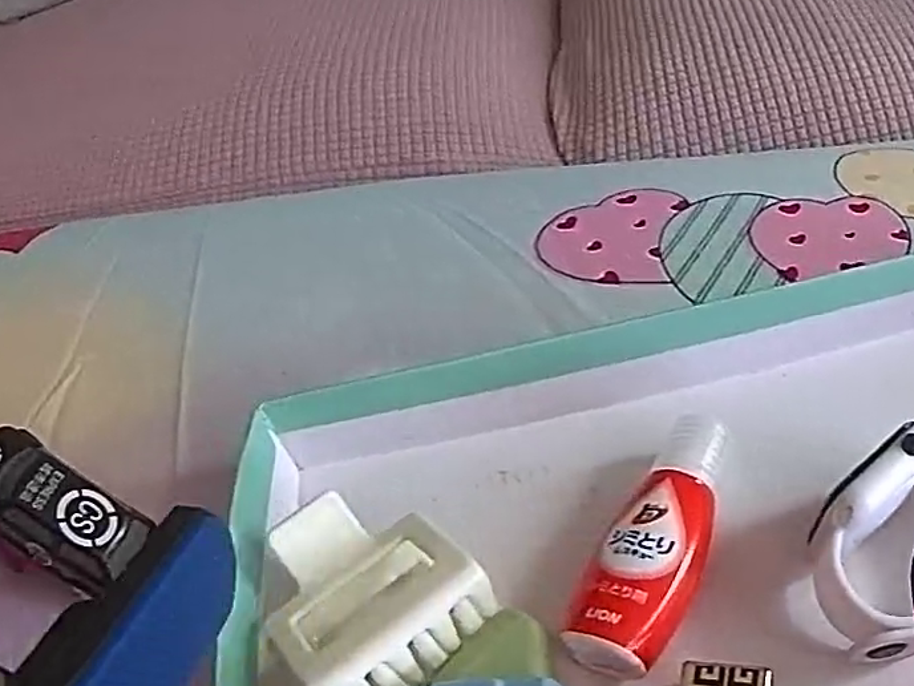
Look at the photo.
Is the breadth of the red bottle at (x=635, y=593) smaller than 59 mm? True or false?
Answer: True.
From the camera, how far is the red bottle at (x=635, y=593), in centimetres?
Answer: Somewhere near 18.0 cm.
